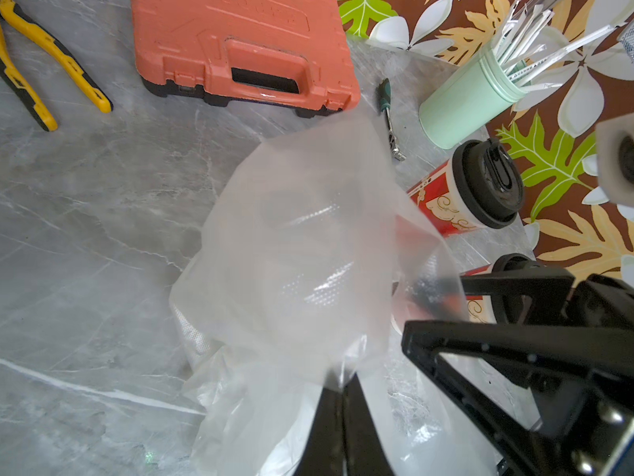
Prompt: Find the depth of the spot at [509, 261].
Response: 23.5 cm

Prompt: Estimate the camera's range to the spot at [71, 109].
Response: 28.3 cm

Prompt: Which sits in front relative to the camera, the spot at [31, 225] or the spot at [571, 383]?
Response: the spot at [571, 383]

Prompt: In terms of distance from the camera, does the spot at [561, 288] exceed the spot at [266, 91]? Reply YES or NO.
Response: NO

Prompt: How distant is the spot at [71, 109] from the spot at [266, 91]?
Response: 19.2 cm

Prompt: Straight-line distance, the spot at [509, 261] to the spot at [220, 101]?
Response: 35.9 cm

Prompt: The spot at [220, 101] is less than 10 cm from camera, true? Reply YES or NO.
Response: NO

